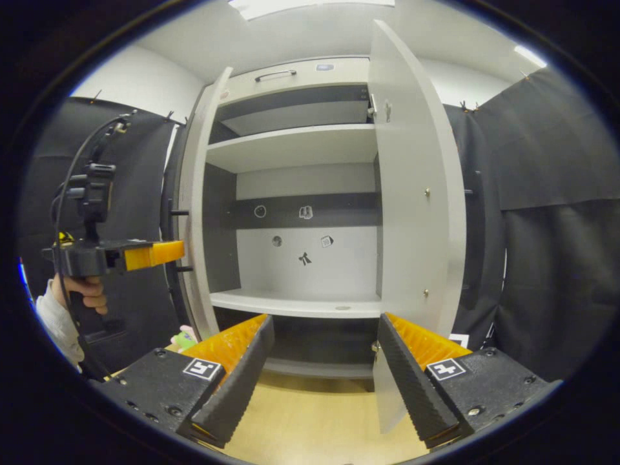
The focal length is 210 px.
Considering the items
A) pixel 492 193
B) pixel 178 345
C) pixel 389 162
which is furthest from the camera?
pixel 492 193

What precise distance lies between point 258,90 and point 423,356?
627mm

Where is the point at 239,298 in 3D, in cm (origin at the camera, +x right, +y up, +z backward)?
(-20.3, -21.0, -54.2)

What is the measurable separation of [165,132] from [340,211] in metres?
1.185

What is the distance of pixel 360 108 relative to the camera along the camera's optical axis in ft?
1.636

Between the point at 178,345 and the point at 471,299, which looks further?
the point at 471,299

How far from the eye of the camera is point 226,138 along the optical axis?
0.610 metres

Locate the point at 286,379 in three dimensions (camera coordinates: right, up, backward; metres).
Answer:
(-0.084, -0.512, -0.485)

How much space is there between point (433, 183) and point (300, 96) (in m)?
0.492

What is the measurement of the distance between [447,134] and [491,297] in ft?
3.922

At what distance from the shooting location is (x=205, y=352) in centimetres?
8.6

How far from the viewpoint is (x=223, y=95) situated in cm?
42.6

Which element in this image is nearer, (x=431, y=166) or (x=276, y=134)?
(x=431, y=166)

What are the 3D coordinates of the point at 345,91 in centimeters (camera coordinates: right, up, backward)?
(8.1, 41.2, -40.9)

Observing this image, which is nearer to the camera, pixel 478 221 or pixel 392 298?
pixel 392 298

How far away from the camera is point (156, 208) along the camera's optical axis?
36.89 inches

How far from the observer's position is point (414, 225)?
19.3cm

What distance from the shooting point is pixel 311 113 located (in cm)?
54.2

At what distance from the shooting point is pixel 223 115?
19.84 inches

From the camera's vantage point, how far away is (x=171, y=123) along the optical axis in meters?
0.901

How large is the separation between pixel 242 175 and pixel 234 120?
25.1 cm

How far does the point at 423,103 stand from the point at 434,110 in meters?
0.015

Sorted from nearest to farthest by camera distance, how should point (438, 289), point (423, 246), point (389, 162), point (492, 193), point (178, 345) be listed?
point (438, 289), point (423, 246), point (389, 162), point (178, 345), point (492, 193)
